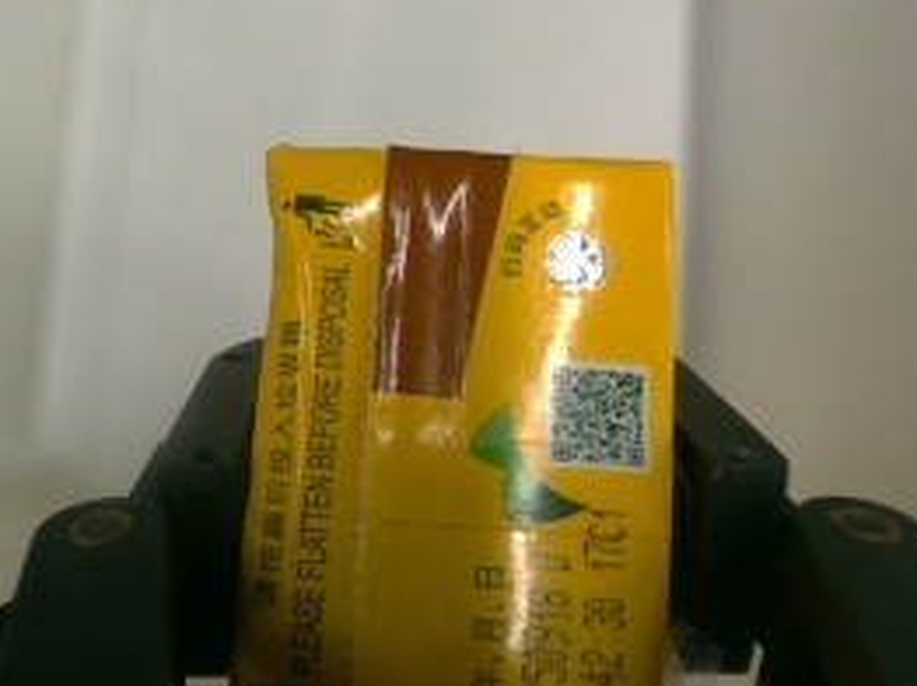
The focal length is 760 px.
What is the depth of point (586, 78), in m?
0.215
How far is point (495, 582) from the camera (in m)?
0.072
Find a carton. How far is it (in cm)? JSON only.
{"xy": [442, 271], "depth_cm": 7.4}
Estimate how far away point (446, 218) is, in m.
0.075
